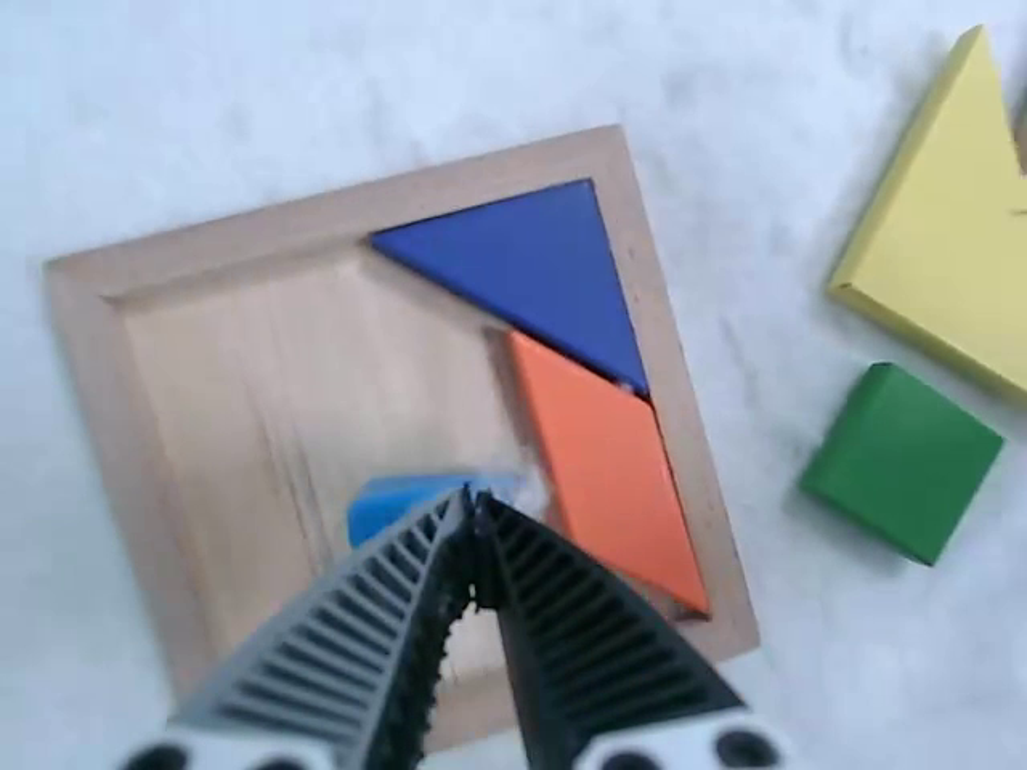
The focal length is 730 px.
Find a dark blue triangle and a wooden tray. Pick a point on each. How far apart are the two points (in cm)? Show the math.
Dark blue triangle: at (530, 257), depth ~ 14.0 cm
Wooden tray: at (265, 368), depth ~ 14.1 cm
Offset in the image plane ~ 5.5 cm
Depth offset = 14.1 - 14.0 = 0.1 cm
Total distance = sqrt(offset in the image plane**2 + depth offset**2) = sqrt(5.5**2 + 0.1**2) = 5.5 cm
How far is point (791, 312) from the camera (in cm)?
14.8
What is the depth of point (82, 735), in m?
0.145
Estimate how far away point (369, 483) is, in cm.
14.4
